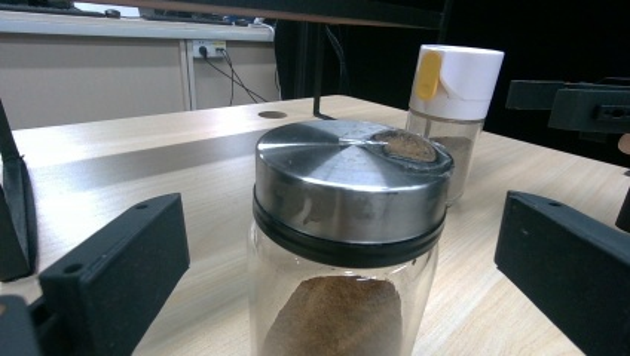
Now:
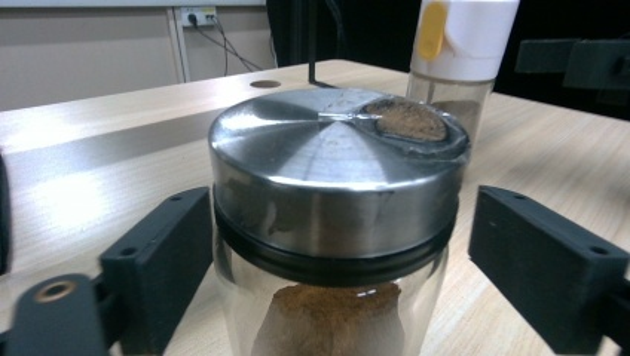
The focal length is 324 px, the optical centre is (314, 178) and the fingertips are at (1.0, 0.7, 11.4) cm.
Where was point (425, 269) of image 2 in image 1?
[420, 256]
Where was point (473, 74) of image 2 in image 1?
[465, 114]
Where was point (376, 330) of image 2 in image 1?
[381, 309]
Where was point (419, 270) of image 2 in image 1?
[415, 256]
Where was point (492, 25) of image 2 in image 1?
[481, 74]
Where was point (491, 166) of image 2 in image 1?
[482, 199]
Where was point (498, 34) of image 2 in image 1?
[486, 81]
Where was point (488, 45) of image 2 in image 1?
[477, 90]
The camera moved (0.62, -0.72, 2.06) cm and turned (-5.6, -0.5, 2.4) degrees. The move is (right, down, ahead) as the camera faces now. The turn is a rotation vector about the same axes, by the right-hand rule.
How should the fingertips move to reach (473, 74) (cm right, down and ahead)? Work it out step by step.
Same point in image 1: (465, 114)
Lens distortion: small
Without the rotation = (465, 114) rotated by (5.6, 0.5, -2.4) degrees = (469, 73)
Disparity in x = 469 - 473 = -4 px, too small to triangulate
Depth by eye: about 23.6 cm
Right of the camera = (x - centre x) * depth / focal length = (473 - 314) * 23.6 / 324 = 11.6 cm
Down from the camera = (y - centre y) * depth / focal length = (74 - 178) * 23.6 / 324 = -7.6 cm
From the fingertips = (right, down, depth) - fingertips = (11.6, -7.6, 23.6) - (1.0, 0.7, 11.4) = (10.6, -8.3, 12.2) cm
Between the fingers? no
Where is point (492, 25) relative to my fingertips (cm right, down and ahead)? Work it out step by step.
Same point in image 1: (481, 74)
Lens distortion: small
Without the rotation = (481, 74) rotated by (5.6, 0.5, -2.4) degrees = (486, 30)
Disparity in x = 486 - 492 = -6 px, too small to triangulate
Depth by eye: about 22.7 cm
Right of the camera: about 12.6 cm
Down from the camera: about -10.8 cm
From the fingertips = (right, down, depth) - fingertips = (12.6, -10.8, 22.7) - (1.0, 0.7, 11.4) = (11.6, -11.5, 11.3) cm
Between the fingers? no
